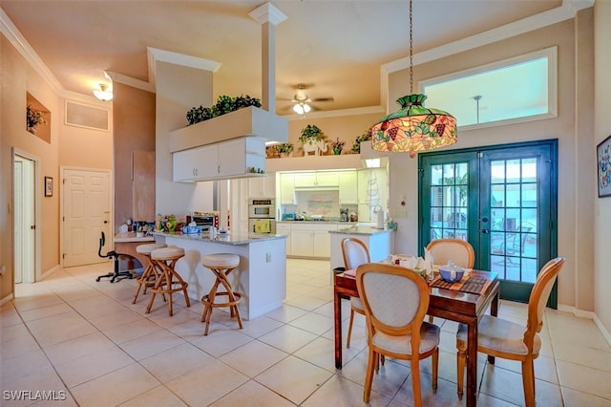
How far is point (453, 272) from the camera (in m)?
2.234
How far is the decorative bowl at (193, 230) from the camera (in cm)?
418.0
